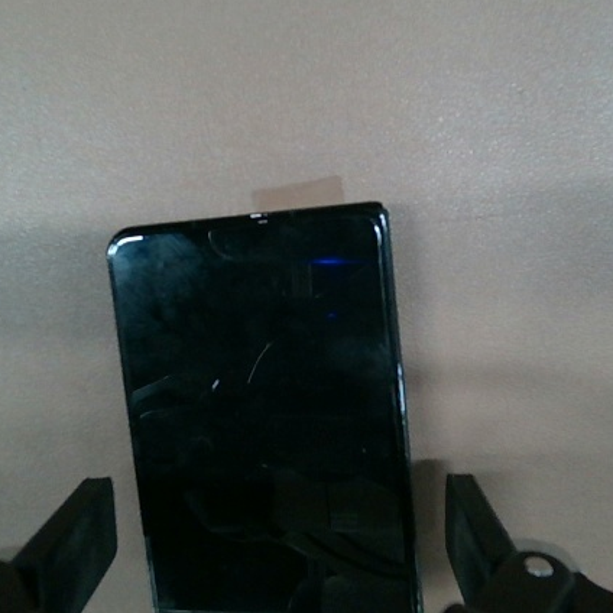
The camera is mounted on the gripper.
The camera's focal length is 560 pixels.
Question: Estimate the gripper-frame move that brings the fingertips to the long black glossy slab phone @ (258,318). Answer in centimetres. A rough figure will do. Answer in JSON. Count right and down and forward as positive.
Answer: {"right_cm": 0, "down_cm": -5, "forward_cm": -2}

